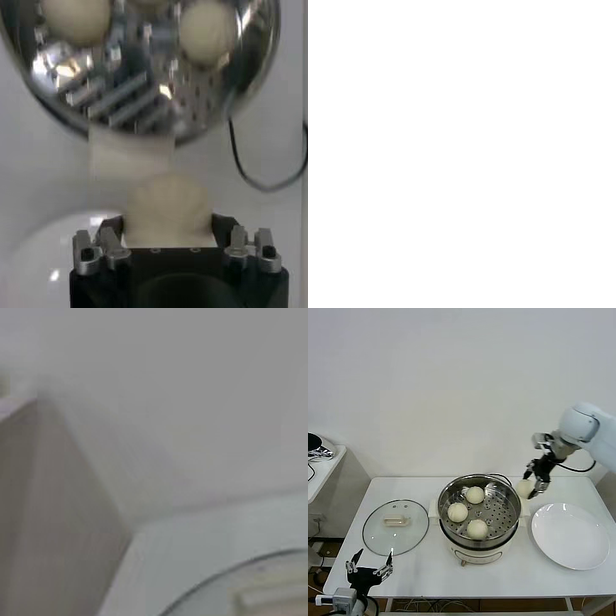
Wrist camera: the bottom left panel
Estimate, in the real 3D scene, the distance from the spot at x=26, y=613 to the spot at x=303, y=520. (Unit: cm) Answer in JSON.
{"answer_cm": 46.8}
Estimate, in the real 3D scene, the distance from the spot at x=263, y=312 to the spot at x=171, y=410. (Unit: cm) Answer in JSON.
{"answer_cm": 16.3}
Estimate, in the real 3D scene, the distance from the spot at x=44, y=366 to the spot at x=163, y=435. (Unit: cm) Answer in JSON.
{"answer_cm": 16.1}
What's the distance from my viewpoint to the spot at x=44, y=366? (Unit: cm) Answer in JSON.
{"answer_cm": 73.3}
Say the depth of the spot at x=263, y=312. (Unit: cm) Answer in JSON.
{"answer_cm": 64.9}
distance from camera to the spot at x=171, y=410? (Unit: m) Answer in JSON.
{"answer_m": 0.716}
